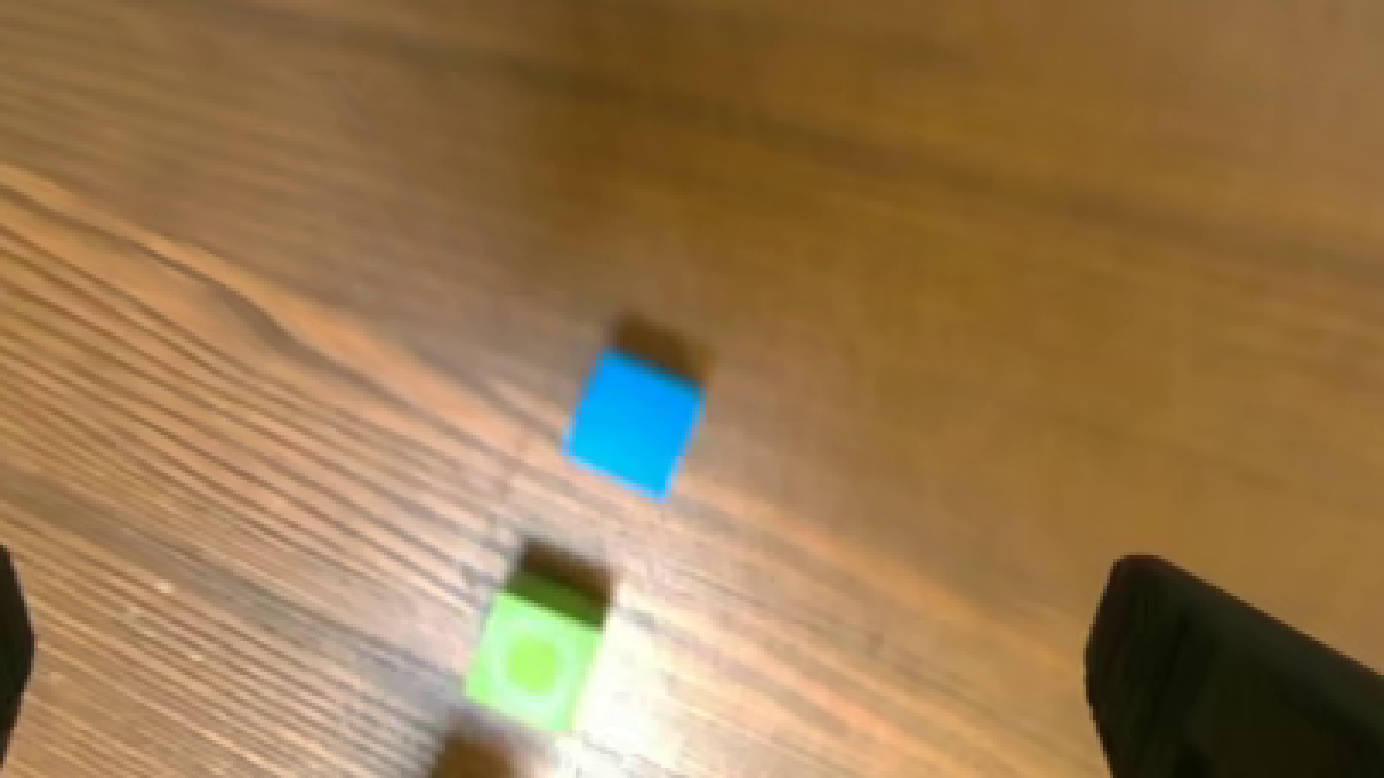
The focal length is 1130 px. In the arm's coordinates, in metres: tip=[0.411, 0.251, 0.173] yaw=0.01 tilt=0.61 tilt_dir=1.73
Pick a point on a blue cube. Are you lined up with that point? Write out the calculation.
Blue cube: at (635, 419)
Spot straight below the gripper: (627, 467)
Gap right in the picture ≈ 0.002 m
Gap up in the picture ≈ 0.011 m
Picture right, in the arm's axes = (cos(yaw), sin(yaw)) = (cos(0.01), sin(0.01)) = (1.000, 0.010)
Picture up, in the arm's axes = (-sin(yaw), cos(yaw)) = (-0.010, 1.000)
Move = gap right × picture right + gap up × picture up = 0.002 × (1.000, 0.010) + 0.011 × (-0.010, 1.000) = (0.002, 0.011) m
Target = tip + move = (0.411, 0.251) + (0.002, 0.011) = (0.413, 0.262) m
Length of the move = √(0.002² + 0.011²) = 0.011 m
Lined up (within 0.02 m)? 0.011 < 0.02, so yes
